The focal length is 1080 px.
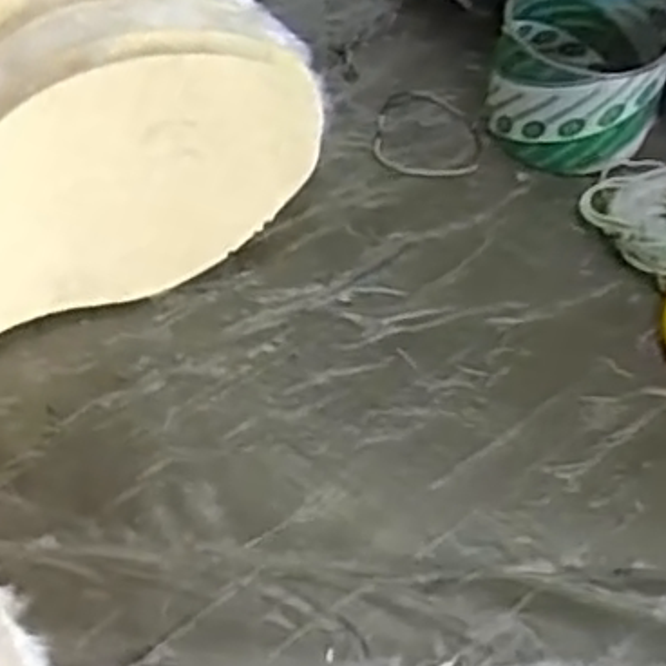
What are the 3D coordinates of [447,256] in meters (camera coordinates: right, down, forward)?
(0.052, -0.035, 0.497)

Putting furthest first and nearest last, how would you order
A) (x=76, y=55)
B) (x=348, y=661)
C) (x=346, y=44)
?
1. (x=346, y=44)
2. (x=76, y=55)
3. (x=348, y=661)

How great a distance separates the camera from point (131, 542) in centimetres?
39.9

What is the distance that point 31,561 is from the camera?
0.39m

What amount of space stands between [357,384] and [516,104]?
0.17 meters

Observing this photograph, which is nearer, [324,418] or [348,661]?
[348,661]

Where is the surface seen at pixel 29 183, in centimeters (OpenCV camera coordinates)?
(-12.2, -6.0, 43.4)

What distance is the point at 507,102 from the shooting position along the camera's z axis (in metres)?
0.52

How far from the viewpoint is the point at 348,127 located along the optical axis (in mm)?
540

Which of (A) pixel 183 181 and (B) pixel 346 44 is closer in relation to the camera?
(A) pixel 183 181

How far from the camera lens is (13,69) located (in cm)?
44.2

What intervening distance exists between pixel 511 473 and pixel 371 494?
56 mm

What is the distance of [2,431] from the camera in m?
0.42

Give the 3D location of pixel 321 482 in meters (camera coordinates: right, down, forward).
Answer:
(-0.005, 0.058, 0.421)

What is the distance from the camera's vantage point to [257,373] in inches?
17.72

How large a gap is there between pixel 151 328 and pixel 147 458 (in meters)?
0.07

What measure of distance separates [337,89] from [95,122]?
162mm

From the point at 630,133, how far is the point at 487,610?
0.811 ft

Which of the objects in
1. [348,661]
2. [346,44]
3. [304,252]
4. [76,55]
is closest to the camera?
[348,661]

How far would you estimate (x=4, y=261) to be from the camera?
43.9 centimetres

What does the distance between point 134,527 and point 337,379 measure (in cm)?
10.4

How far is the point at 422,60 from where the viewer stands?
0.58 metres
